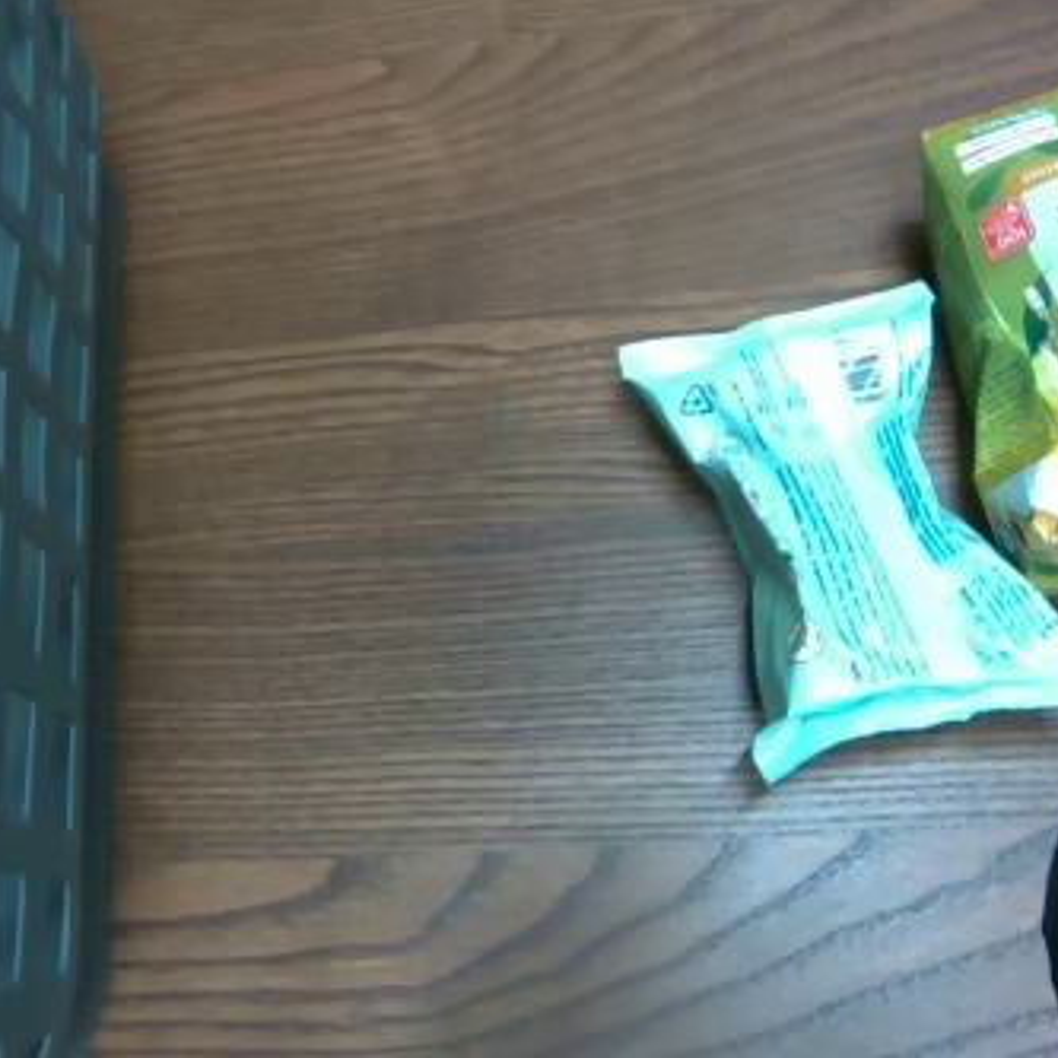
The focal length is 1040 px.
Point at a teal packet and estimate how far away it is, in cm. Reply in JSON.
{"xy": [910, 640], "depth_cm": 23.8}
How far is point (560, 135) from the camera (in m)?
0.36
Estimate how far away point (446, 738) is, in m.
0.28
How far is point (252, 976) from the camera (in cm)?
26.6
